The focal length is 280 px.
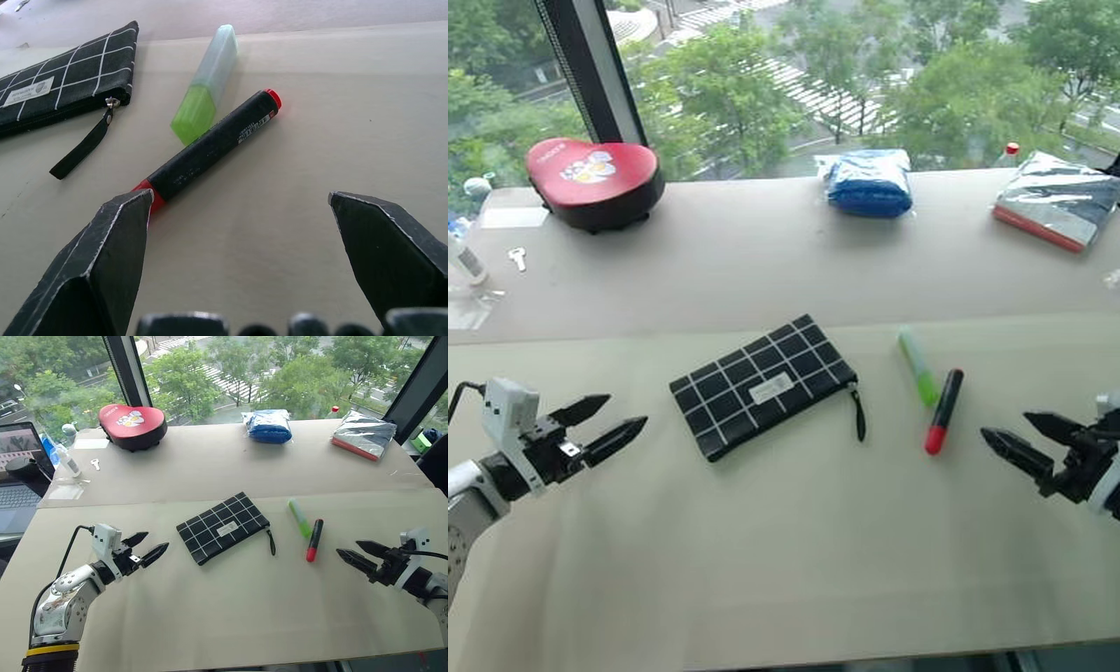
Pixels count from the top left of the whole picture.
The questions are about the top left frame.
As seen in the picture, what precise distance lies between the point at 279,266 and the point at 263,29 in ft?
0.651

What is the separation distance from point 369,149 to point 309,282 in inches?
2.98

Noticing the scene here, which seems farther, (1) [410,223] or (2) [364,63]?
(2) [364,63]

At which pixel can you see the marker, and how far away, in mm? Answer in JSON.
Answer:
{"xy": [209, 150], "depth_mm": 159}

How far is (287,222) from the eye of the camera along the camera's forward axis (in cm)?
13.0

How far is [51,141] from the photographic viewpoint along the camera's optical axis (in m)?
0.234

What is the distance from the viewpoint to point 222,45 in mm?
203

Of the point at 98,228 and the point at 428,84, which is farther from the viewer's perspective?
the point at 428,84

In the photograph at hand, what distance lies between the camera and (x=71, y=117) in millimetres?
247

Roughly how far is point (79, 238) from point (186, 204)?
92mm

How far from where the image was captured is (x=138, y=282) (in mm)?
77

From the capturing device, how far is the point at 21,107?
25.8cm

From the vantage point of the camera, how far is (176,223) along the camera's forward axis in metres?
0.149

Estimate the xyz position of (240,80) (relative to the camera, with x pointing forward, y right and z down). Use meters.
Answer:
(0.203, 0.014, -0.064)

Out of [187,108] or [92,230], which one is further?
[187,108]

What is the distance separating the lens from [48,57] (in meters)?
0.355

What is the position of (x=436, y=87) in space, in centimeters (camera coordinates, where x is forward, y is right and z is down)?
(15.5, 12.2, -4.5)

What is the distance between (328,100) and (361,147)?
41 mm
